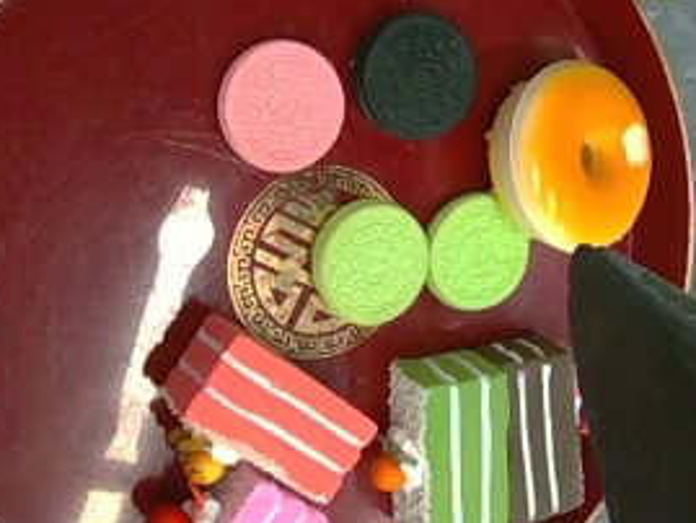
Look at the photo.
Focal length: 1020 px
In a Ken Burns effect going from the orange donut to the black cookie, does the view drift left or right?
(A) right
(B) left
B
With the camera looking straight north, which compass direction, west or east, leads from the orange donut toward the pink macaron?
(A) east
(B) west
B
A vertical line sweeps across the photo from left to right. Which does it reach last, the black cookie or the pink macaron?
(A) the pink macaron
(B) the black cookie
B
